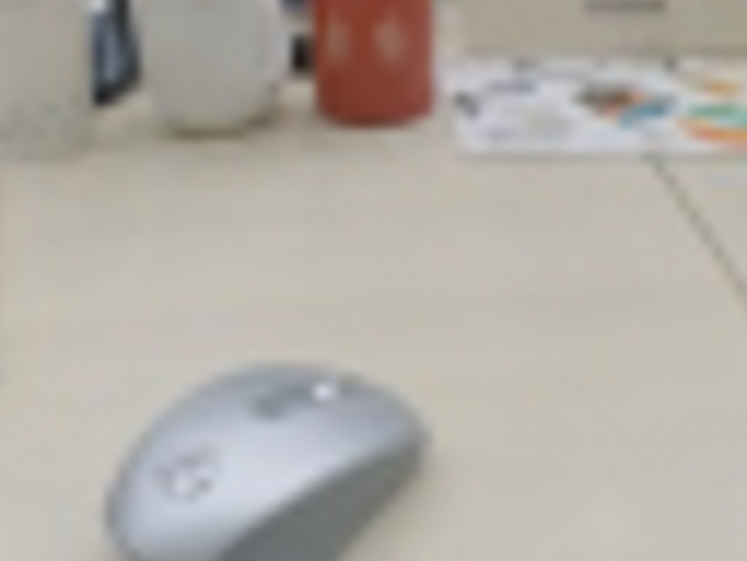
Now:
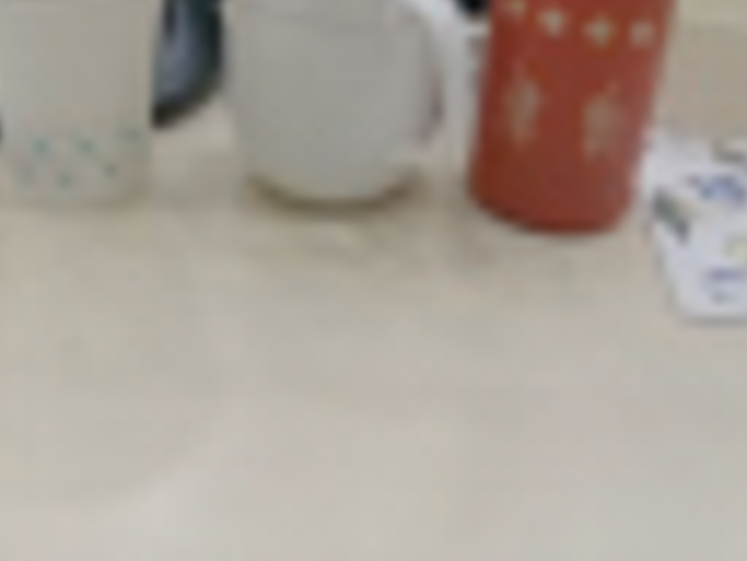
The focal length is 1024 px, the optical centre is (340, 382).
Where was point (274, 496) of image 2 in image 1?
[177, 275]
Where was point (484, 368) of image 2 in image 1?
[319, 201]
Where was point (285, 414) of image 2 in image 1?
[186, 238]
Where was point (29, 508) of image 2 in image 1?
[25, 302]
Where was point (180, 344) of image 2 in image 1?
[119, 215]
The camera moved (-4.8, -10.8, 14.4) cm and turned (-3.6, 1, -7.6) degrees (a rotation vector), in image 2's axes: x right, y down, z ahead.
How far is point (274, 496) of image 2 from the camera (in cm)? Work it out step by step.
Match in image 1: (177, 275)
Lens distortion: small
With the camera's turn undone = (177, 275) rotated by (3.6, -1, 7.6) degrees = (177, 187)
Disparity in y = 187 - 496 = -309 px
Pixels from centre = 187 - 382 = -195 px
Depth = (focal length · move down - pixels from centre · move ahead) / disparity = (1024 · (-10.8) - (-195) · 14.4) / (-309) = (-11059.2 - (-2808)) / (-309) = -8251.2 / (-309) = 26.7 cm
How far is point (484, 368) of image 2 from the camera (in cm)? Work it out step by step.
Match in image 1: (319, 201)
Lens distortion: small
With the camera's turn undone = (319, 201) rotated by (3.6, -1, 7.6) degrees = (330, 132)
Disparity in y = 132 - 368 = -236 px
Pixels from centre = 132 - 382 = -250 px
Depth = (focal length · move down - pixels from centre · move ahead) / disparity = (1024 · (-10.8) - (-250) · 14.4) / (-236) = (-11059.2 - (-3600)) / (-236) = -7459.2 / (-236) = 31.6 cm
